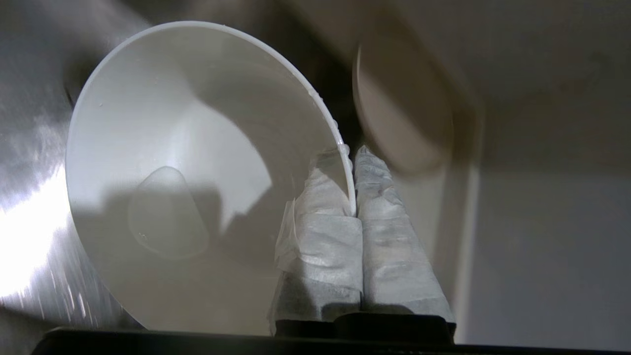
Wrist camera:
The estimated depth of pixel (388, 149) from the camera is 38.5 cm.
